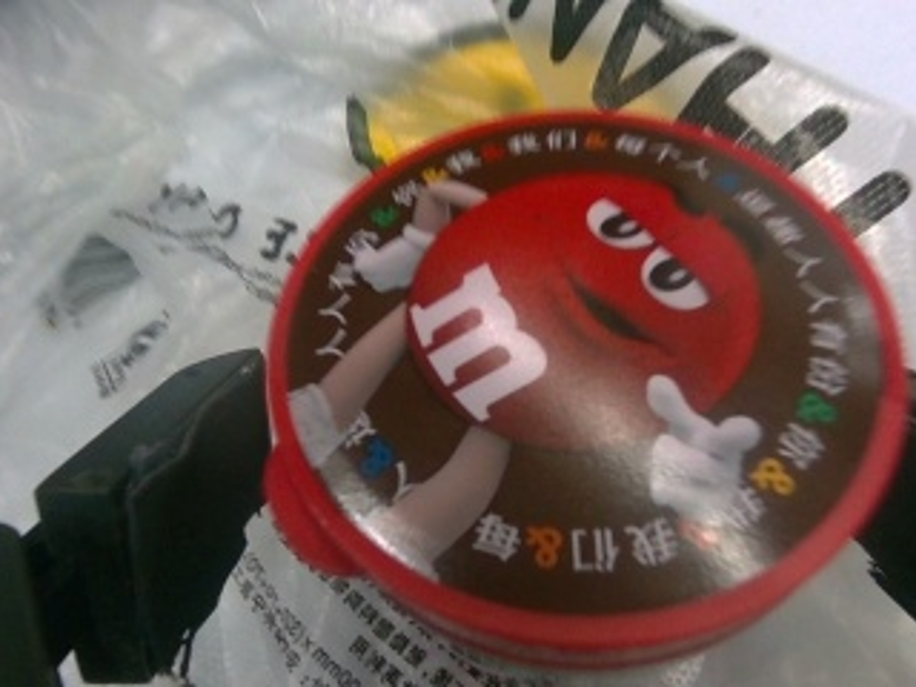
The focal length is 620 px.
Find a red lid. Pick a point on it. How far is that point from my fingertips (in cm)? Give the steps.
Where the fingertips would meet: pixel (531, 379), depth ~ 11.2 cm
Red lid: pixel (588, 373), depth ~ 5.8 cm
Forward = object depth - fingertip depth = 5.8 - 11.2 = -5.4 cm
Right of the fingertips ~ 0.1 cm
Down from the fingertips ~ -0.4 cm
Total distance = sqrt(forward**2 + right**2 + down**2) = sqrt((-5.4)**2 + 0.1**2 + (-0.4)**2) = 5.4 cm
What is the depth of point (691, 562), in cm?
5.0
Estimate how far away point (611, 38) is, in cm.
12.6
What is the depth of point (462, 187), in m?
0.073
